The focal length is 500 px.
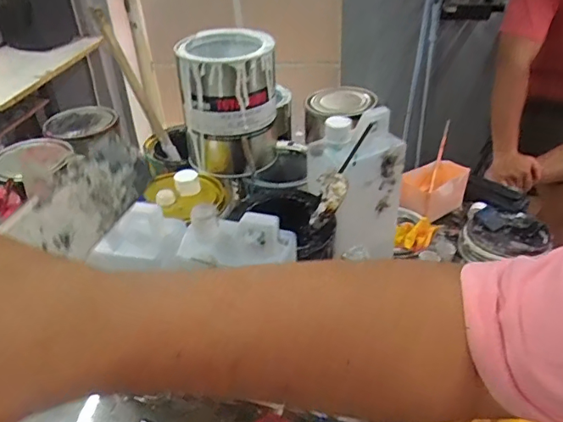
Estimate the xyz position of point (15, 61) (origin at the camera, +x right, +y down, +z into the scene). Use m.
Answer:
(-0.872, -0.491, 1.640)

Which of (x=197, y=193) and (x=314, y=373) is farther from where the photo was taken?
(x=197, y=193)

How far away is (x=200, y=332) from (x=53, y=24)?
1875 mm

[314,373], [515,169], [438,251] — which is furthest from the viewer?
[515,169]

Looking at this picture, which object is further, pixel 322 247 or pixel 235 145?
pixel 235 145

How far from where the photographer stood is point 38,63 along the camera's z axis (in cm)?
158.9

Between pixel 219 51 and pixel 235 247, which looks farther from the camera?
pixel 219 51

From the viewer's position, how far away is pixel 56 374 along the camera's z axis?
16.6 cm

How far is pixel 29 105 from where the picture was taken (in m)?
1.730

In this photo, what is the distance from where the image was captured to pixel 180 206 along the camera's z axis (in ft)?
1.749

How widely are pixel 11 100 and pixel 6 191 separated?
964mm

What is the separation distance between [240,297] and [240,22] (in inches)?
85.38

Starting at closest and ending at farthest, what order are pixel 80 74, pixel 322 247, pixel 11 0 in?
pixel 322 247 < pixel 11 0 < pixel 80 74

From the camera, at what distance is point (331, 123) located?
0.506 m

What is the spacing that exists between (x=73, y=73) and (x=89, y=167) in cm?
177.6

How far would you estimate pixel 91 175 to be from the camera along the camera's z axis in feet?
0.888

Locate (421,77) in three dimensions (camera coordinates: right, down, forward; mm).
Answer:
(535, -509, 1904)

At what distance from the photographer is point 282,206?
55.2cm

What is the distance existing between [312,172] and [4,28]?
5.311 feet

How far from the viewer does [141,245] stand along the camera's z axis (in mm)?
425

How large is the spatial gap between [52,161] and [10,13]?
131.7 centimetres

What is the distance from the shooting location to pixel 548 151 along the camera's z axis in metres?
1.383

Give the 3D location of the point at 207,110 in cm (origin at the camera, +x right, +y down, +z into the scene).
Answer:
(-7.9, -10.7, 53.2)
